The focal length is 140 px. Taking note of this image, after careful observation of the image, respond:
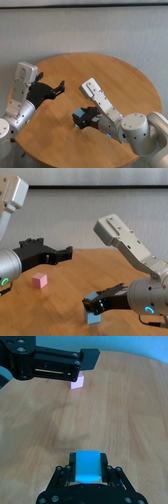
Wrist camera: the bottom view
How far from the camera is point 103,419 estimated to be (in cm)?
28.2

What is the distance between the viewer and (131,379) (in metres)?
0.368

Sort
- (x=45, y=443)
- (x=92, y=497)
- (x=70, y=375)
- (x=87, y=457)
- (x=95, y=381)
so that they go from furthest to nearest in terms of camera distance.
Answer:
(x=95, y=381)
(x=45, y=443)
(x=87, y=457)
(x=70, y=375)
(x=92, y=497)

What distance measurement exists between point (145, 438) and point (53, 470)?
0.591 ft

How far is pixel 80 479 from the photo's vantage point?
0.155 metres

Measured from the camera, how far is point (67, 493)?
99mm

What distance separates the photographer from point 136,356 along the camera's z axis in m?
0.439

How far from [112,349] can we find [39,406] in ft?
1.243

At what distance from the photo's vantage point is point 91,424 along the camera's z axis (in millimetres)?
270

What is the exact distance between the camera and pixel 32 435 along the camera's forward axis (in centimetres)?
24.2

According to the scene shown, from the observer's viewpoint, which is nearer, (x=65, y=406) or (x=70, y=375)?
(x=70, y=375)

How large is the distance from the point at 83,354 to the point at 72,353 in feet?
0.035

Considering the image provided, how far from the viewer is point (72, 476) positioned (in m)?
0.141

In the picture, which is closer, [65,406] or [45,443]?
[45,443]

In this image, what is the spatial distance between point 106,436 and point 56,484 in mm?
155

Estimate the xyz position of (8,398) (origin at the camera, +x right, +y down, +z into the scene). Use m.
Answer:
(-0.158, -0.045, 0.283)

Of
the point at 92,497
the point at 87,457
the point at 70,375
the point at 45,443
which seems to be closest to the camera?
the point at 92,497

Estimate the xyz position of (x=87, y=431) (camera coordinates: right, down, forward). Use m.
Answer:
(0.007, 0.021, 0.261)

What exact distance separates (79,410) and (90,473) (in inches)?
6.29

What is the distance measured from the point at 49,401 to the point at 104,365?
0.201 metres

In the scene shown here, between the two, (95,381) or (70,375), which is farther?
(95,381)

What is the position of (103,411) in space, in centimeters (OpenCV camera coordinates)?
(4.1, -1.7, 29.3)

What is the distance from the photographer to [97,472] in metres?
0.152
